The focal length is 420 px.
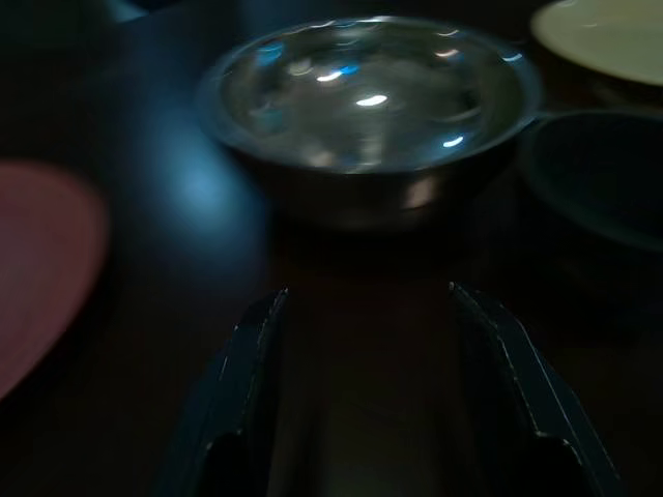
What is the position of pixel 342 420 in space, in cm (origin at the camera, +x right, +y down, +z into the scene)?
(0.3, 6.3, 15.5)

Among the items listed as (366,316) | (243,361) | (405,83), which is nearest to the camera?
(243,361)

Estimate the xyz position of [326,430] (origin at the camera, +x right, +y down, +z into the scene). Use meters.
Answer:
(-0.003, 0.065, 0.153)

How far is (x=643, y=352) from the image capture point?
0.165m

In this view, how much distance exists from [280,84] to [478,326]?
0.654 feet

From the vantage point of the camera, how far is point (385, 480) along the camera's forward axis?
14.1cm

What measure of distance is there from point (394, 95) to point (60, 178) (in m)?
0.199

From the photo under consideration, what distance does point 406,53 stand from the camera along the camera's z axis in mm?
248

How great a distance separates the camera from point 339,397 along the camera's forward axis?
16.0cm

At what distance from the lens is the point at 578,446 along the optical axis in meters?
0.061

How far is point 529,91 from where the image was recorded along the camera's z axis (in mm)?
194

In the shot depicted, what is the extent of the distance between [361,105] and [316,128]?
3.1cm

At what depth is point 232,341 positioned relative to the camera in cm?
8.2

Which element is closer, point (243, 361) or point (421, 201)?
point (243, 361)

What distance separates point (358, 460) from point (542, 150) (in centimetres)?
14.8

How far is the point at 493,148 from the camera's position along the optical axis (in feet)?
0.547

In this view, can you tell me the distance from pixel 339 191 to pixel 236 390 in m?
0.110

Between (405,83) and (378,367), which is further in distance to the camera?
(405,83)

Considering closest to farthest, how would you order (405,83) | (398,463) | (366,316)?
(398,463), (366,316), (405,83)

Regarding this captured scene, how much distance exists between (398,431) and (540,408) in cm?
9.4

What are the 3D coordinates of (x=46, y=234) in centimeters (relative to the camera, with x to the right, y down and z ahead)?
(-15.1, -0.7, 22.1)

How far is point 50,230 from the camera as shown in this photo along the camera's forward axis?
8.74 inches

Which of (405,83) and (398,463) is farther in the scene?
(405,83)
